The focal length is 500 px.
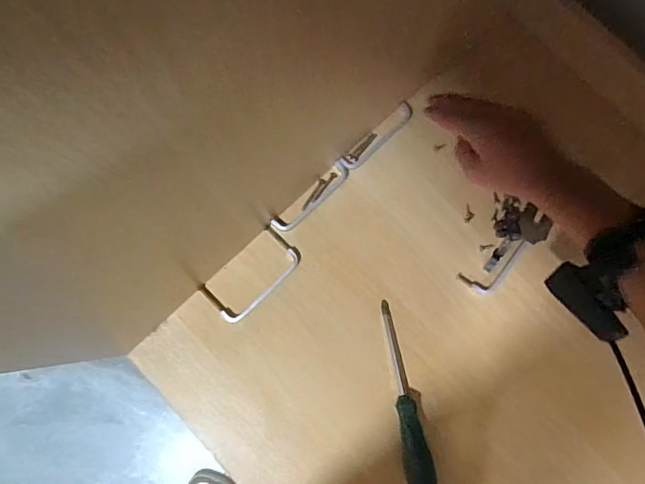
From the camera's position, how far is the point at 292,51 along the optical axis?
53.4cm

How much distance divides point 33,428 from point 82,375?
0.171 m

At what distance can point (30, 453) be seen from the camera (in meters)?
1.208

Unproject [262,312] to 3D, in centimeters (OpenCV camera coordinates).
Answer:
(-6.3, 7.5, 53.0)

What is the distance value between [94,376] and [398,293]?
975 mm

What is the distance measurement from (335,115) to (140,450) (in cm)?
99.7

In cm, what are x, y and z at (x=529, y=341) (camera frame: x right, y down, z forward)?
(21.8, 10.5, 52.6)

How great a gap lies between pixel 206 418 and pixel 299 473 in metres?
0.109

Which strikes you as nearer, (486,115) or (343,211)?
(486,115)

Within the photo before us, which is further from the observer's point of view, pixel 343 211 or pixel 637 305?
pixel 343 211

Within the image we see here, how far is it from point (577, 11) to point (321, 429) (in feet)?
1.691

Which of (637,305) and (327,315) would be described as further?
(327,315)

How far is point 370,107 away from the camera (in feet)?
1.849

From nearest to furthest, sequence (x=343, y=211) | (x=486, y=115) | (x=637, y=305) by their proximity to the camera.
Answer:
(x=637, y=305), (x=486, y=115), (x=343, y=211)

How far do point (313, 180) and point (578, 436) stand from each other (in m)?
0.385

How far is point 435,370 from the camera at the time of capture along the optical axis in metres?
0.521

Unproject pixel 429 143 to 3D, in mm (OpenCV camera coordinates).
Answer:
(121, -111, 562)

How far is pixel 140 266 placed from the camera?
52.4cm

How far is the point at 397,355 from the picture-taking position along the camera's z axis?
1.718 ft

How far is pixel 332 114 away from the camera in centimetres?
55.5

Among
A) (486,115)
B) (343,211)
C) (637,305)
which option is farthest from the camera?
(343,211)

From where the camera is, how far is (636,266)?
360 millimetres

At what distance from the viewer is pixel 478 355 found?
52.2cm
